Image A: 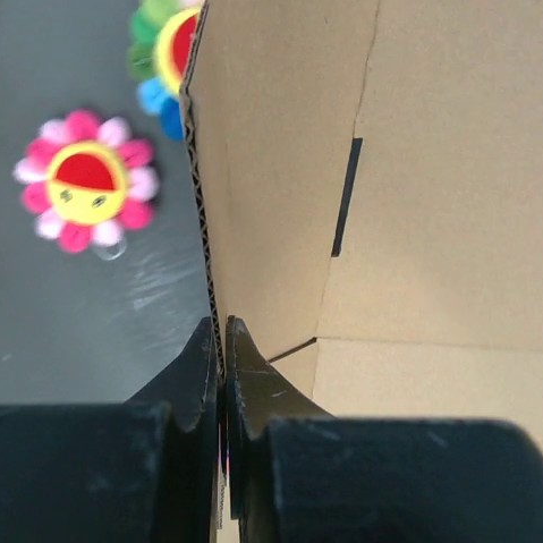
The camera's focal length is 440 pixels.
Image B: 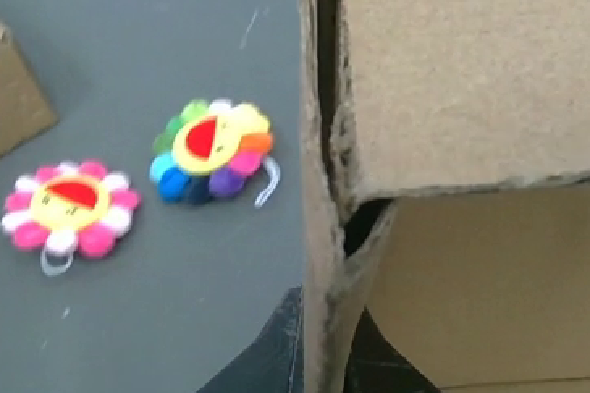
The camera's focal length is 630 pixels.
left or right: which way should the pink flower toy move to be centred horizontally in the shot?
Right.
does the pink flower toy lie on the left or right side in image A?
Left.
